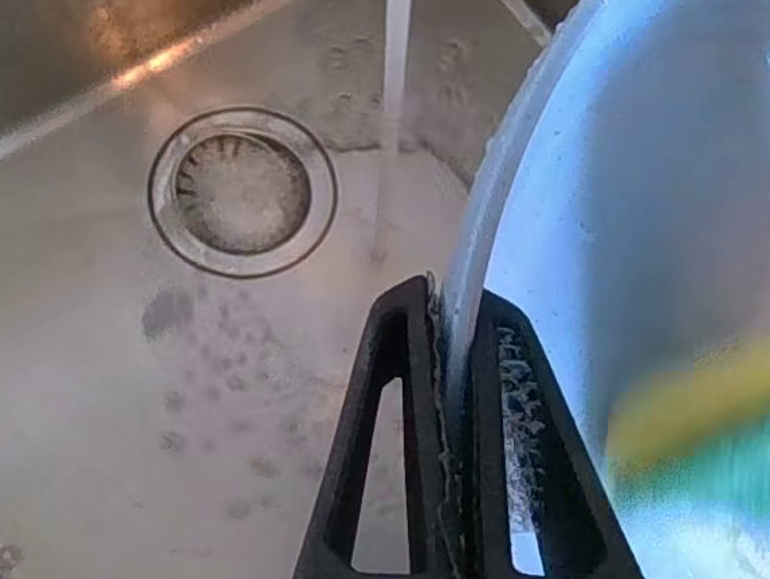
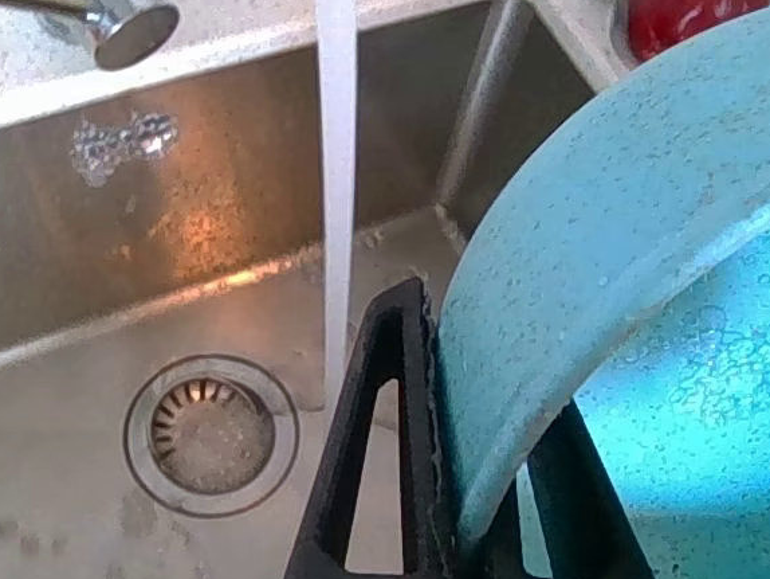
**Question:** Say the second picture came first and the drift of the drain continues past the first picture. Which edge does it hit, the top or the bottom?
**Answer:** The top.

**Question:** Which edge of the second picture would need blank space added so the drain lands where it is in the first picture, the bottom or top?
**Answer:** Bottom.

